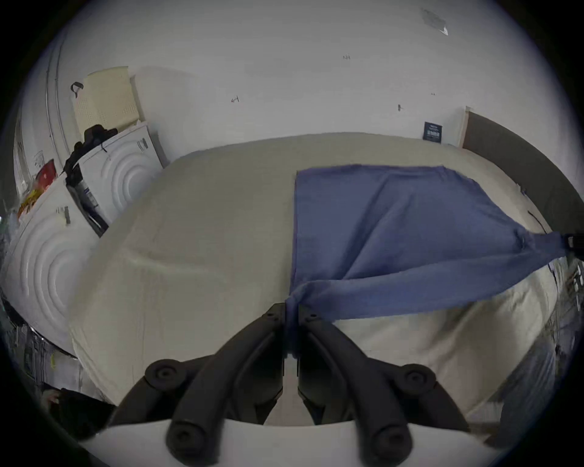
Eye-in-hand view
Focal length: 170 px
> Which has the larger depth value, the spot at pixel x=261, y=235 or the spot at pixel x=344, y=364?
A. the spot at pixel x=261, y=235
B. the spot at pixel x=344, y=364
A
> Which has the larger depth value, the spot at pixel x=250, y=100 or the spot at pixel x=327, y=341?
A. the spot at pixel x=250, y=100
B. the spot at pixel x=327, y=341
A
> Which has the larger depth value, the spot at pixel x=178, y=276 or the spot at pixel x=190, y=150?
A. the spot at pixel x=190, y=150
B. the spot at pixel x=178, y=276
A
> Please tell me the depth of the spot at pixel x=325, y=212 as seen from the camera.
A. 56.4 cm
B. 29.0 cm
B
